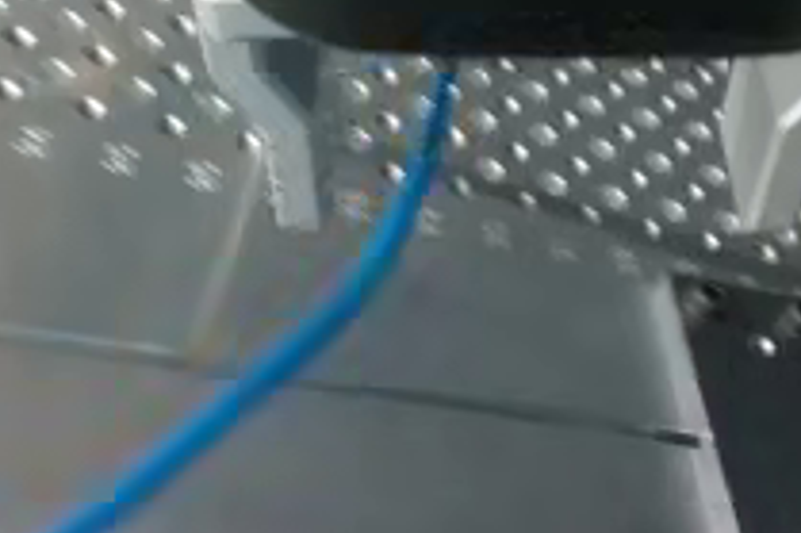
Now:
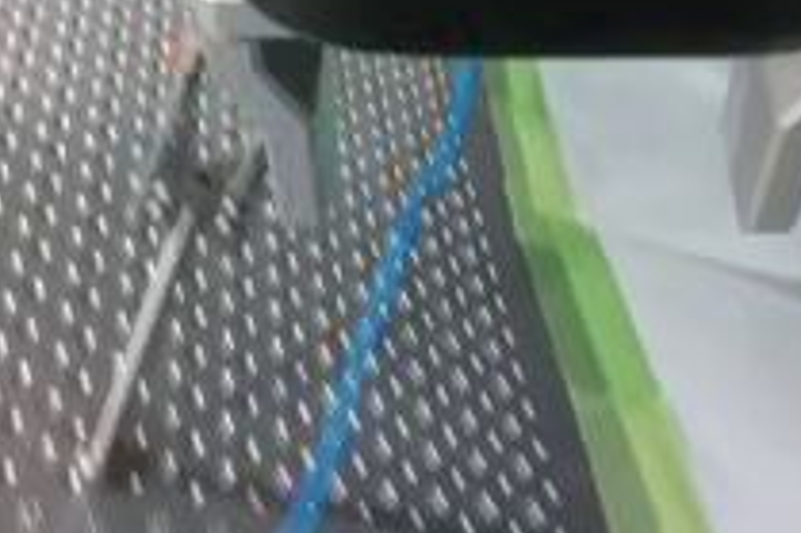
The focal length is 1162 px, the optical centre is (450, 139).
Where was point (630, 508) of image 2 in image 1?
out of view
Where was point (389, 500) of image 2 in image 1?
[618, 202]
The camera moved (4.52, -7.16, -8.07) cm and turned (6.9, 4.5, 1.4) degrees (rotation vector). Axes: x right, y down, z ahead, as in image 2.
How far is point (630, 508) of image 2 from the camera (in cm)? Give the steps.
Match in image 1: out of view, so can't triangulate
Depth by eye ~ 46.4 cm
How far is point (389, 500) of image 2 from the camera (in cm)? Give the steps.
Match in image 1: (618, 202)
Lens distortion: small
Without the rotation = (618, 202) rotated by (-6.9, -4.5, -1.4) degrees = (530, 340)
Parallax in y = 340 - 500 = -160 px
Pixels from centre = 340 - 139 = 201 px
Depth = (focal length * move down - pixels from centre * move ahead) / parallax = (1162 * (-7.16) - 201 * (-8.07)) / (-160) = (-8319.92 - (-1622.07)) / (-160) = -6697.85 / (-160) = 41.9 cm
